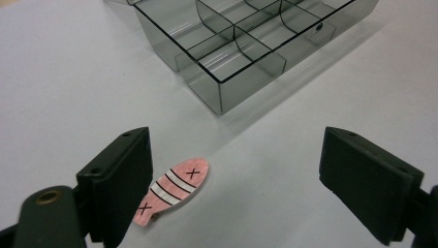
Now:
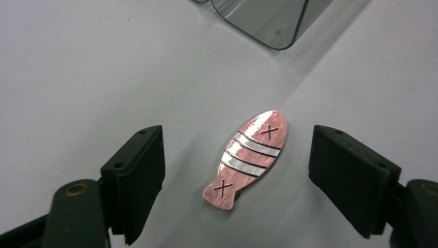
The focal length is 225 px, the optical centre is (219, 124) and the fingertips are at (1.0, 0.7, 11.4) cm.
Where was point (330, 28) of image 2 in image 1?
[263, 104]
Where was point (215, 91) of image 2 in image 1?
[165, 136]
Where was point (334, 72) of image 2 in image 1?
[257, 138]
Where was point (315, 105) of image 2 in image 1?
[235, 160]
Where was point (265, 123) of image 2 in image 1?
[192, 166]
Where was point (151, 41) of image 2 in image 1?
[133, 93]
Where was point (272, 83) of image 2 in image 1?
[208, 138]
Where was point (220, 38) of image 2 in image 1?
[182, 99]
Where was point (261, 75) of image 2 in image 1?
[202, 131]
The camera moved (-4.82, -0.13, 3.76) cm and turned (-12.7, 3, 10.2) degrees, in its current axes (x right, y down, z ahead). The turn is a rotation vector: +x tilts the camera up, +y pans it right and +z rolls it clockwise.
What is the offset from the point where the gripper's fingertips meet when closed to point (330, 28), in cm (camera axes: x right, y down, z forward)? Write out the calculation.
In image 1: (263, 104)
Lens distortion: small
Corrected for the turn = (263, 104) rotated by (12.7, -3, -10.2) degrees = (244, 46)
Disparity in x = 244 - 330 = -86 px
Pixels from centre = 244 - 219 = 25 px
Depth = (focal length · move right - pixels from centre · move ahead) / disparity = (225 · (-4.82) - 25 · 3.76) / (-86) = (-1084.5 - 94) / (-86) = -1178.5 / (-86) = 13.7 cm
Right of the camera = (x - centre x) · depth / focal length = (330 - 219) · 13.7 / 225 = 6.8 cm
Down from the camera = (y - centre y) · depth / focal length = (28 - 124) · 13.7 / 225 = -5.8 cm
Offset = (right, down, depth) - fingertips = (6.8, -5.8, 13.7) - (1.0, 0.7, 11.4) = (5.8, -6.5, 2.3) cm
Would closing now pinch that exact spot? no
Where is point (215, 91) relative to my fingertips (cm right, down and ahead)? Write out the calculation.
In image 1: (165, 136)
Lens distortion: small
Corrected for the turn = (165, 136) rotated by (12.7, -3, -10.2) degrees = (150, 97)
Disparity in x = 150 - 215 = -65 px
Pixels from centre = 150 - 219 = -69 px
Depth = (focal length · move right - pixels from centre · move ahead) / disparity = (225 · (-4.82) - (-69) · 3.76) / (-65) = (-1084.5 - (-259.44)) / (-65) = -825.06 / (-65) = 12.7 cm
Right of the camera = (x - centre x) · depth / focal length = (215 - 219) · 12.7 / 225 = -0.2 cm
Down from the camera = (y - centre y) · depth / focal length = (91 - 124) · 12.7 / 225 = -1.9 cm
Offset = (right, down, depth) - fingertips = (-0.2, -1.9, 12.7) - (1.0, 0.7, 11.4) = (-1.2, -2.6, 1.3) cm
Would closing now pinch that exact spot? no
